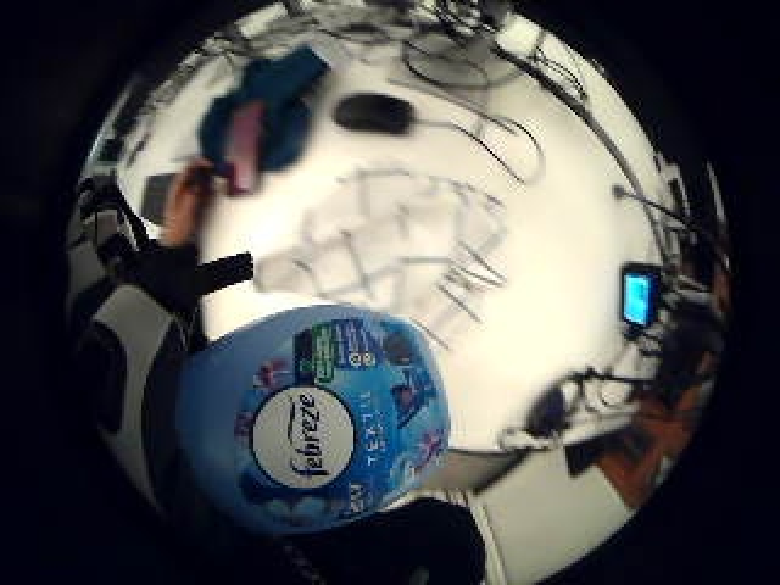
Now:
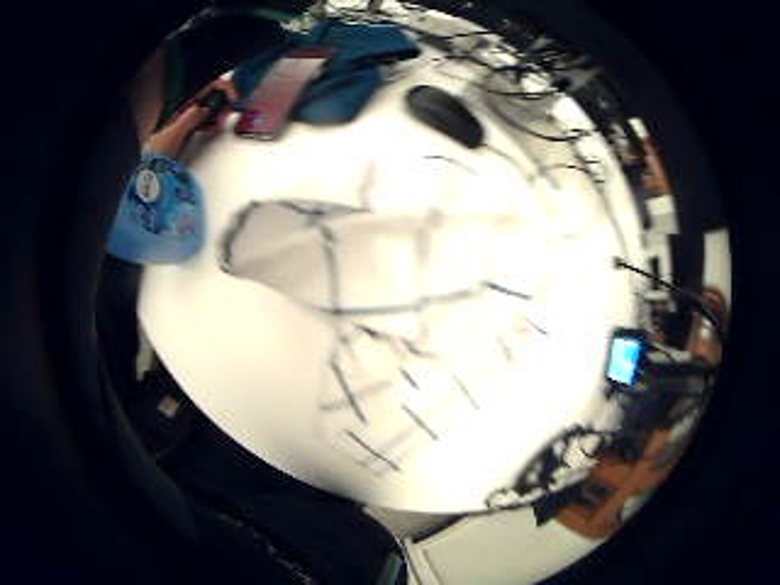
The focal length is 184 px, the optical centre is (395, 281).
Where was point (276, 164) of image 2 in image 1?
[264, 213]
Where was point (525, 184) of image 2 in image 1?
[470, 143]
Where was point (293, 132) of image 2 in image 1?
[267, 182]
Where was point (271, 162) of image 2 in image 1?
[260, 212]
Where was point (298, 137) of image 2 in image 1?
[273, 185]
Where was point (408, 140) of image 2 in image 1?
[347, 155]
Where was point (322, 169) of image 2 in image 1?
[293, 207]
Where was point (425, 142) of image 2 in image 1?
[361, 150]
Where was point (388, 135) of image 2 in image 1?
[331, 157]
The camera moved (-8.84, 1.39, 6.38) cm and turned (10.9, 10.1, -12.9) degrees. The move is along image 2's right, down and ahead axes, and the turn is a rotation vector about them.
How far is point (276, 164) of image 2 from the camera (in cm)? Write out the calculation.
In image 1: (264, 213)
Lens distortion: too large to triangulate
Depth ≈ 14.4 cm
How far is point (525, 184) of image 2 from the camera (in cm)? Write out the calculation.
In image 1: (470, 143)
Lens distortion: too large to triangulate
Depth ≈ 22.6 cm
